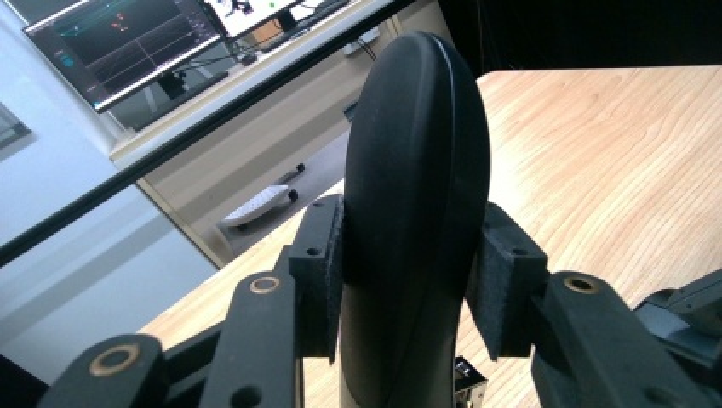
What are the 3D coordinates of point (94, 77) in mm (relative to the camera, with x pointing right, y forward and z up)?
(-1094, 1500, 517)

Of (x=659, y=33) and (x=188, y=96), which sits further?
(x=188, y=96)

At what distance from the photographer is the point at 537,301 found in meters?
0.07

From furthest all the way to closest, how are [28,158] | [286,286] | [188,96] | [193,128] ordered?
[188,96]
[28,158]
[193,128]
[286,286]

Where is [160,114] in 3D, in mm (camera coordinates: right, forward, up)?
(-805, 1473, 356)

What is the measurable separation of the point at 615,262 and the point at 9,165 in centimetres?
150.3

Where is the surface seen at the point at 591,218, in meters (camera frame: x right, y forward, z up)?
(0.199, 0.317, -0.013)

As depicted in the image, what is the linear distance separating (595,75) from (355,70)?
1225 mm

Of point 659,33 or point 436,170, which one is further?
point 659,33

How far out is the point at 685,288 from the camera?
0.21 meters

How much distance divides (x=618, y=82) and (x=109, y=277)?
1.55 m

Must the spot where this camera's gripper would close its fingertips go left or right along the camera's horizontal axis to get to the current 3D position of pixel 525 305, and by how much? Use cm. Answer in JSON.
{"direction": "right", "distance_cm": 2.4}

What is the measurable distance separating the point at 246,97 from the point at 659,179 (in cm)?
104.0

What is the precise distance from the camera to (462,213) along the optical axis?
80mm

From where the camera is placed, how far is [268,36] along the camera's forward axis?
1.83 meters

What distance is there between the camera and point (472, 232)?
8.4 cm

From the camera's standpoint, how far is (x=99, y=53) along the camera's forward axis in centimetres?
148.8

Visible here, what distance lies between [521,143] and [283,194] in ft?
5.50

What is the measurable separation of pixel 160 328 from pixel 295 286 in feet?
1.73

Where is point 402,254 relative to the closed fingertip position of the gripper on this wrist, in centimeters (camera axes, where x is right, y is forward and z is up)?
(-0.1, -3.3, -0.4)

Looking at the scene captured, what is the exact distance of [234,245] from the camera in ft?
6.34

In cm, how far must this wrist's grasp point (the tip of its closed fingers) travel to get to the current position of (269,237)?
47.2

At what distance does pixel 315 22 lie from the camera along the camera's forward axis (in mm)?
1589

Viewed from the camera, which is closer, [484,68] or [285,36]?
[484,68]

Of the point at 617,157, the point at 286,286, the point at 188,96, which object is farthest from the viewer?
the point at 188,96

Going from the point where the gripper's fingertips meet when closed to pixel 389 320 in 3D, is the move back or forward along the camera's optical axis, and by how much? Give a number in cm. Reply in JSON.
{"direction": "back", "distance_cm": 2.9}

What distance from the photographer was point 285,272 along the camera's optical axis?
0.248 feet
